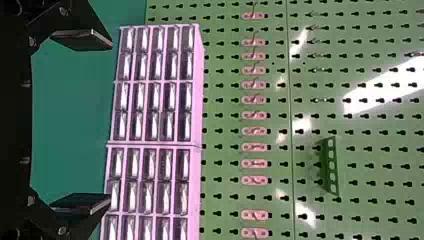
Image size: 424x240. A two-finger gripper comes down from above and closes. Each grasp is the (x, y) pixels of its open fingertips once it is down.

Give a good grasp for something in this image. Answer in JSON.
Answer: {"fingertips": [[322, 168], [349, 167]]}

